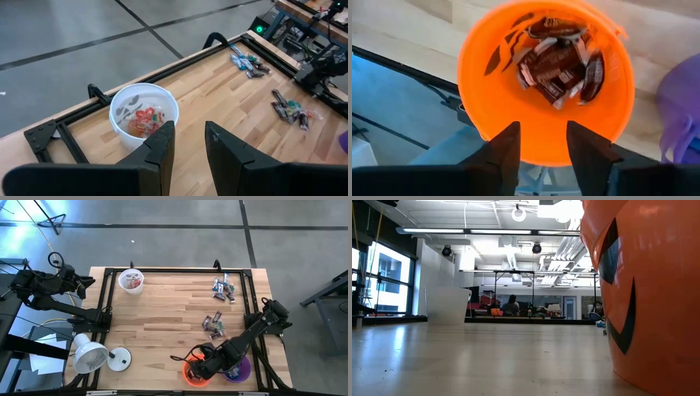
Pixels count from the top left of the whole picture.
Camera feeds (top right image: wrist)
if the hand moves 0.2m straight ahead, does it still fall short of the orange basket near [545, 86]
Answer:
no
